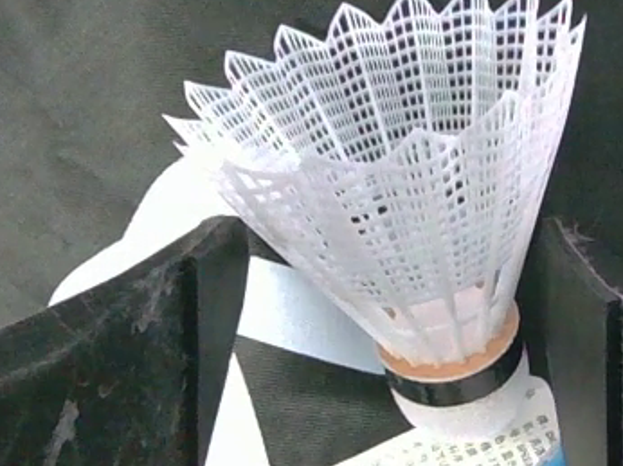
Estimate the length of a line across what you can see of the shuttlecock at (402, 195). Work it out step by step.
Real size ~ 5.4 cm
Endpoints: (195, 163), (535, 217)
Size in the image = sqrt((535 - 195)**2 + (217 - 163)**2) = 344 px
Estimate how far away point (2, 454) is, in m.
0.062
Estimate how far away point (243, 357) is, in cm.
16.5
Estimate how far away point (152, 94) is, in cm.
15.8
